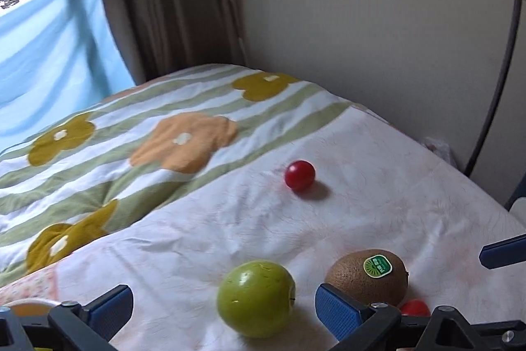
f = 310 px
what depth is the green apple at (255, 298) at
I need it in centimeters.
Roughly 18.9 cm
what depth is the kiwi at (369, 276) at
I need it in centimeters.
Roughly 19.3 cm
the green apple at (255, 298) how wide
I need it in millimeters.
Roughly 52 mm
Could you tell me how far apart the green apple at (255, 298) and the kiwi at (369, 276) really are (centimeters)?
Roughly 8.1 cm
